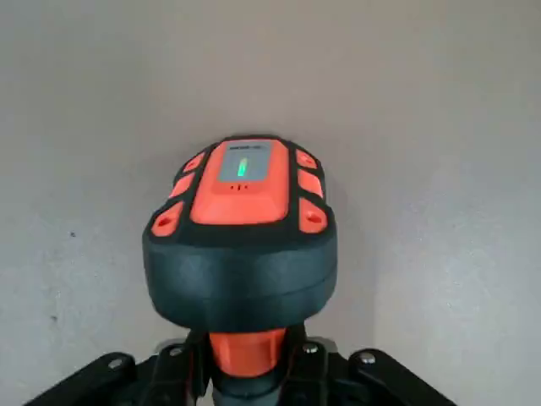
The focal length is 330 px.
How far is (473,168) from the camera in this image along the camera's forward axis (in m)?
0.173

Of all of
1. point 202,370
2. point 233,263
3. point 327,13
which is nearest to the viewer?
point 233,263

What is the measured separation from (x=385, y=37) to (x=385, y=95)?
0.029 metres

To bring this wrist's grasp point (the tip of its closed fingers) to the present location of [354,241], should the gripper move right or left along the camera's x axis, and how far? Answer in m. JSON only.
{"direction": "right", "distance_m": 0.054}

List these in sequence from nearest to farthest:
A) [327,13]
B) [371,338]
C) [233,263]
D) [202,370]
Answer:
[233,263], [202,370], [327,13], [371,338]

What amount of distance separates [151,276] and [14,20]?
17.2 cm

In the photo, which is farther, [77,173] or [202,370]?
[77,173]

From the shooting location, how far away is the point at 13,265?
193 millimetres

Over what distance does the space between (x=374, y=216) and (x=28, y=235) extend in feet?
0.652

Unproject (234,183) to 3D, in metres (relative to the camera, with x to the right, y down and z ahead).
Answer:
(-0.013, -0.007, 0.119)

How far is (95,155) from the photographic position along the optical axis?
0.595 ft

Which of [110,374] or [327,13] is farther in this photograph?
[327,13]

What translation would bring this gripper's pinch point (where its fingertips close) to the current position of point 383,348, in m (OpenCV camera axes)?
(0.073, 0.028, 0.032)

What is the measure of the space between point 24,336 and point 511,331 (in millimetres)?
287

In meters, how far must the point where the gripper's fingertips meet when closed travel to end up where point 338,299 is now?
0.055

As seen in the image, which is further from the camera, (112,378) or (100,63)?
(100,63)

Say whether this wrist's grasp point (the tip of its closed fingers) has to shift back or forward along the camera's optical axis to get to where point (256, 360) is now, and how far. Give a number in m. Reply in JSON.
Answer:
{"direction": "back", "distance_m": 0.042}

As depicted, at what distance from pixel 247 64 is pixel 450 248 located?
5.82 inches

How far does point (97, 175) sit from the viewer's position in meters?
0.183

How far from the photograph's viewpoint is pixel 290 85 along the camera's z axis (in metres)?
0.171

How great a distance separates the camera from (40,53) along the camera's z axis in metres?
0.176

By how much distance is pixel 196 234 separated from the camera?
0.331ft

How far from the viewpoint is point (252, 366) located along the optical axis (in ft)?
0.376

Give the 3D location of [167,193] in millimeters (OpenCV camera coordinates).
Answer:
(-58, -6, 182)

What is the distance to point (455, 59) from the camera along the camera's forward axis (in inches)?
6.53

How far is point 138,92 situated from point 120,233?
0.260 feet

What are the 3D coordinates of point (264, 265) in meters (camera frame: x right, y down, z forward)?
(-0.002, 0.017, 0.093)
